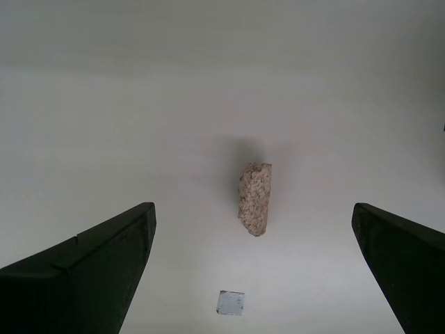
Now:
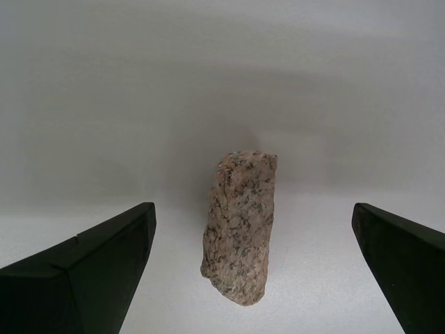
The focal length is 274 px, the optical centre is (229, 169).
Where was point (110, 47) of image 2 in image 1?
[188, 107]
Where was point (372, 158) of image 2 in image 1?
[322, 163]
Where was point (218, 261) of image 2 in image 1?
[246, 211]
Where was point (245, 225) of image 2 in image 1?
[257, 196]
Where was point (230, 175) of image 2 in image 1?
[251, 174]
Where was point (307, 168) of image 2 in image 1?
[288, 168]
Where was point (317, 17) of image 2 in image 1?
[294, 90]
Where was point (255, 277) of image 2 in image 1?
[261, 221]
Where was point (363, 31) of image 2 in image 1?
[318, 96]
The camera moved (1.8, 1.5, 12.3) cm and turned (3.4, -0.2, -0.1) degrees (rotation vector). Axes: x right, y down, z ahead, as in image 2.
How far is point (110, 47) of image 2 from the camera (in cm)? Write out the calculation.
In image 1: (188, 107)
Lens distortion: small
With the camera's turn undone = (188, 107) rotated by (-3.4, 0.2, 0.1) degrees = (190, 124)
Shift in x = 190 - 110 = 80 px
Pixels from centre = 190 - 229 = -39 px
Depth = (focal length * move right - pixels from centre * move ahead) / shift = (274 * 1.8 - (-39) * 12.3) / 80 = (493.2 - (-479.7)) / 80 = 972.9 / 80 = 12.2 cm
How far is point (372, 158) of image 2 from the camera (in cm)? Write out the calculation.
In image 1: (322, 163)
Lens distortion: small
With the camera's turn undone = (322, 163) rotated by (-3.4, 0.2, 0.1) degrees = (323, 179)
Shift in x = 323 - 372 = -49 px
Pixels from centre = 323 - 229 = 94 px
Depth = (focal length * move right - pixels from centre * move ahead) / shift = (274 * 1.8 - 94 * 12.3) / (-49) = (493.2 - 1156.2) / (-49) = -663 / (-49) = 13.5 cm
